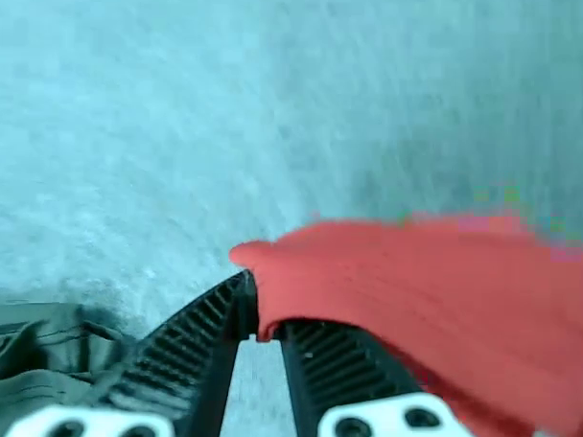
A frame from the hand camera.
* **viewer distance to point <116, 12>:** 30.3 centimeters
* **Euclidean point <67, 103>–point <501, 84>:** 28.7 centimeters
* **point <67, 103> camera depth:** 31.5 centimeters
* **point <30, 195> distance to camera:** 32.3 centimeters
